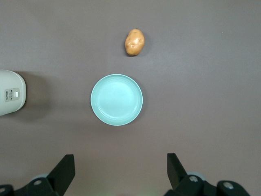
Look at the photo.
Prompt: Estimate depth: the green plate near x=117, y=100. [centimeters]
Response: That's 61.4 centimeters.

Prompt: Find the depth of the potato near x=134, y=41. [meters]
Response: It's 0.545 meters away.

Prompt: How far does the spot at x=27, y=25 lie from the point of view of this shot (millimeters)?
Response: Looks like 591 millimeters.

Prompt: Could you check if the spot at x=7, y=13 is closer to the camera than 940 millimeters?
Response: Yes.

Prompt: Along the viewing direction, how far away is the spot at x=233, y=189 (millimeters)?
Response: I'd say 84 millimeters.

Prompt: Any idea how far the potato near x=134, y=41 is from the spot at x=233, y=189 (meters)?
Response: Around 0.524 meters.

